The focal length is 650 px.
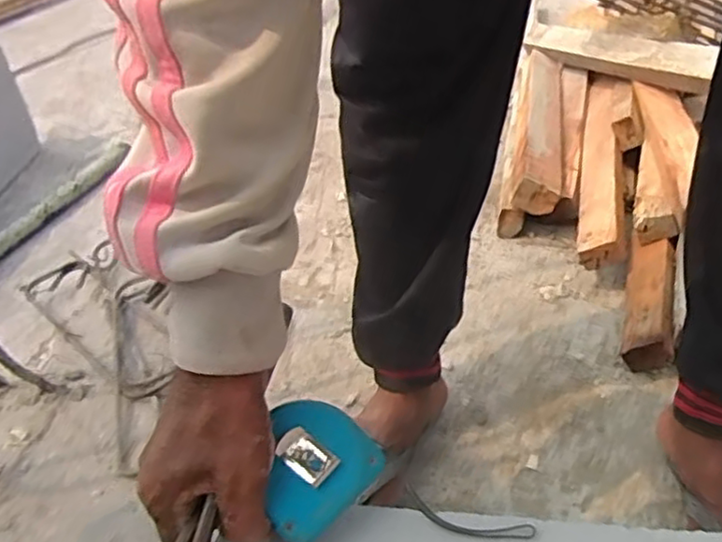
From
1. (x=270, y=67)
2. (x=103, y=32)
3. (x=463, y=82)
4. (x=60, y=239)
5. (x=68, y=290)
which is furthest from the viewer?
(x=103, y=32)

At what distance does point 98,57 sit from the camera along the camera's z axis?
1.94m

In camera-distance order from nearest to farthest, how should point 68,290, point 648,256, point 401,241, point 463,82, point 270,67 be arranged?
point 270,67
point 463,82
point 401,241
point 648,256
point 68,290

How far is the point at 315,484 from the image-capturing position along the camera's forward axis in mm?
384

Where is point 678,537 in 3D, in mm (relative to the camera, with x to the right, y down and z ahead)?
(203, 170, 372)

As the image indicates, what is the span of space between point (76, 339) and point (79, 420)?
160 millimetres

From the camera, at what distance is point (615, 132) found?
1.11 meters

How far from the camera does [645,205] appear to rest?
36.64 inches

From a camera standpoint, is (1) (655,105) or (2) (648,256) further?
(1) (655,105)

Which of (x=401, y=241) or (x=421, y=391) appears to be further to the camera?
(x=421, y=391)

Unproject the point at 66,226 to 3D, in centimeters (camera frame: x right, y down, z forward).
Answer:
(-48.7, -6.4, 126.2)

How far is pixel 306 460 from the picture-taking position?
0.39 metres

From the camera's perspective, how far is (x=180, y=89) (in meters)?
0.34

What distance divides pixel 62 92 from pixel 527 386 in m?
1.43

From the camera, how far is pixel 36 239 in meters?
1.22

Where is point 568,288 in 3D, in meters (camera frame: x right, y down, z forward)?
(0.304, 0.025, 0.926)

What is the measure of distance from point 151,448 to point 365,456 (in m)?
0.12

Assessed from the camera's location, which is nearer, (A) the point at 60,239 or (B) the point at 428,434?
(B) the point at 428,434

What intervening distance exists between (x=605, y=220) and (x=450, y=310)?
37.3 cm

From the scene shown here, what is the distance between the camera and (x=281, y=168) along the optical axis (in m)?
0.36

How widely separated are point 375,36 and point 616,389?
20.04 inches

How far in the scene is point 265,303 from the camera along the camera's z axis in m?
0.38

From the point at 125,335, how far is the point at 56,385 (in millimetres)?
102
